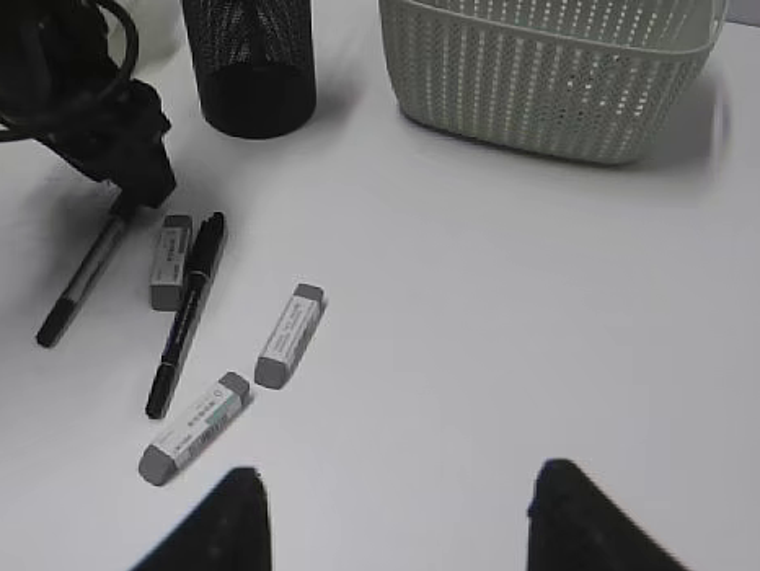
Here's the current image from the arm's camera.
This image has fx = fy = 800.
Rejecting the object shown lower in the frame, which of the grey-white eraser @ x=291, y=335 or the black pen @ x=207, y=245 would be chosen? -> the black pen
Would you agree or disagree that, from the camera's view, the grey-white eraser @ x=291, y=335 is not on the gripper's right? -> agree
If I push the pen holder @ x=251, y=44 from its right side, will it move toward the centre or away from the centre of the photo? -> away from the centre
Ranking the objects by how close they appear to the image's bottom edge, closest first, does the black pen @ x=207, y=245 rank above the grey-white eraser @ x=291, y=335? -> no
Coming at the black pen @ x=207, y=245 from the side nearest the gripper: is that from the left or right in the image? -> right
